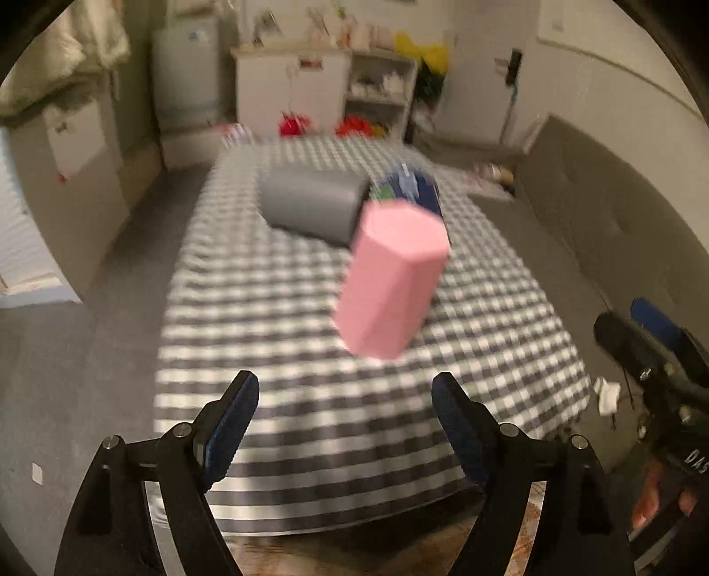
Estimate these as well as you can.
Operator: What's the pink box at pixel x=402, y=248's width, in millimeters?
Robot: 52 millimeters
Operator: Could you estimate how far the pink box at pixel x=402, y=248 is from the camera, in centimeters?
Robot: Looks like 13.0 centimeters.
